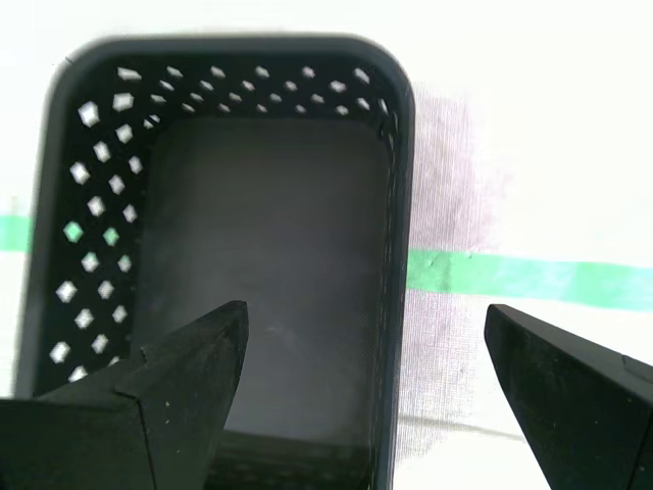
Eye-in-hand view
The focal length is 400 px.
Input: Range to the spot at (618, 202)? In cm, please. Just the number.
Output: 17.2
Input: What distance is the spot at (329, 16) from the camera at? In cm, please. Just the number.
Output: 19.5
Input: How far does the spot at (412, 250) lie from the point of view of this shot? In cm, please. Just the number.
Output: 18.3
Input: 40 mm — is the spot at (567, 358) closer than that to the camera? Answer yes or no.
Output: no
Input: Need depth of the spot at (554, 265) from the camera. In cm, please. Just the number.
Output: 17.5
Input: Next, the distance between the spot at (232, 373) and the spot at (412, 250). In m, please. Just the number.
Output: 0.113
